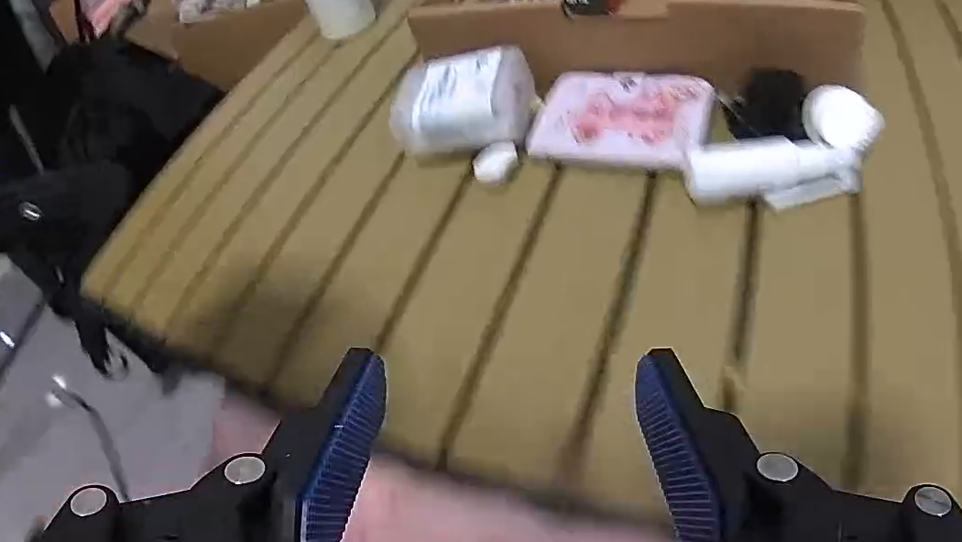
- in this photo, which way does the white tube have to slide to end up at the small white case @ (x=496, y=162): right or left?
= left
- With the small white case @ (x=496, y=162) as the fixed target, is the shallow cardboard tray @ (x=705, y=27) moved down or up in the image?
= down
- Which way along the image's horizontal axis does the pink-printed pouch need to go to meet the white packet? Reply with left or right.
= left
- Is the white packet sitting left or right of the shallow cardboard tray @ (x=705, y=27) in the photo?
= left
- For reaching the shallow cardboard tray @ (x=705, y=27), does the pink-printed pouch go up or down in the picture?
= up
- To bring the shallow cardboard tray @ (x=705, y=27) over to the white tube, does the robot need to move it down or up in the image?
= down
